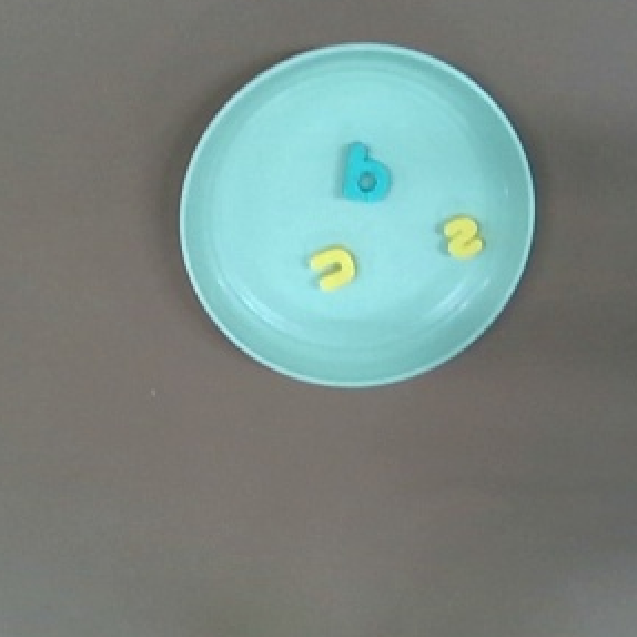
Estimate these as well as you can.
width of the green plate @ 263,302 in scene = 19.8 centimeters.
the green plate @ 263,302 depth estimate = 51.7 centimeters.
